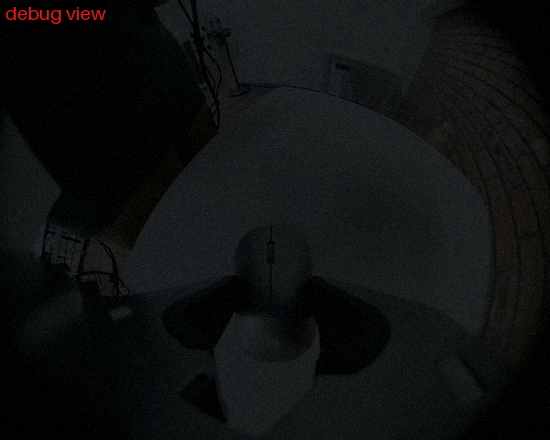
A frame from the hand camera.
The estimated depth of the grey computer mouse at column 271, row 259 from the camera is 9.0cm.
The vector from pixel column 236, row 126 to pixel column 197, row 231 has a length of 16.8cm.
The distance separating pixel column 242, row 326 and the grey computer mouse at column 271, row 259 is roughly 5.5cm.
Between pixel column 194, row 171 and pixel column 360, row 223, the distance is 20.7cm.
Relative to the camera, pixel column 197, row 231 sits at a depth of 12.8cm.
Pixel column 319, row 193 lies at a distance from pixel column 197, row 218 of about 13.4cm.
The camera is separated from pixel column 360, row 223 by 11.4cm.
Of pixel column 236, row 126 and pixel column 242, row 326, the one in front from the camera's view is pixel column 242, row 326.
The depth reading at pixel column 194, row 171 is 15.5cm.
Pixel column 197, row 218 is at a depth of 13.2cm.
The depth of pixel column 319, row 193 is 12.8cm.
